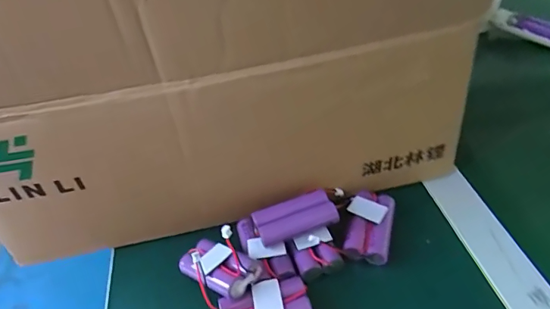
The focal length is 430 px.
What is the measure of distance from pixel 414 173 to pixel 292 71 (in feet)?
0.59

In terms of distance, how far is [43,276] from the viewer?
1330 mm

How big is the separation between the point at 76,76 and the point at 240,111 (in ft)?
0.39

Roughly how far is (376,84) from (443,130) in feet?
0.33

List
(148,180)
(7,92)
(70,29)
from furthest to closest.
1. (148,180)
2. (7,92)
3. (70,29)

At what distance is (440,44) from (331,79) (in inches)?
3.25

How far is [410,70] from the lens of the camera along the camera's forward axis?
319 millimetres

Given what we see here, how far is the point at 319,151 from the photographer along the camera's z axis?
36.1 centimetres

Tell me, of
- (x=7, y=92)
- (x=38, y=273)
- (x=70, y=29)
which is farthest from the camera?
(x=38, y=273)

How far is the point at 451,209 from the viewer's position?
398mm

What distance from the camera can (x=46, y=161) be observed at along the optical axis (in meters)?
0.31

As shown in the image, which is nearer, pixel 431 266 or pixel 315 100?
pixel 315 100

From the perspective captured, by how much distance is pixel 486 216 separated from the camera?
38.2 cm

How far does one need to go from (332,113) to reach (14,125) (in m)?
0.22

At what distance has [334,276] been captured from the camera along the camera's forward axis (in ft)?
1.16

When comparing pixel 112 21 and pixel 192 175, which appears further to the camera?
pixel 192 175

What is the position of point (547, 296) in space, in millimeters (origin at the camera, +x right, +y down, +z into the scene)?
(203, 106, 321)

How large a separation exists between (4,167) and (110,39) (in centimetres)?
12.4

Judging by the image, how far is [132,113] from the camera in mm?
293

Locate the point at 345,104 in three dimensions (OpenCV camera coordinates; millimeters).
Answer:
(54, -38, 329)

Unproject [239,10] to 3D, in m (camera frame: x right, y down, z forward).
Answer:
(-0.022, -0.087, 0.261)

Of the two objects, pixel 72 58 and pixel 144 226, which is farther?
pixel 144 226

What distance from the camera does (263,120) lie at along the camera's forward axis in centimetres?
32.2
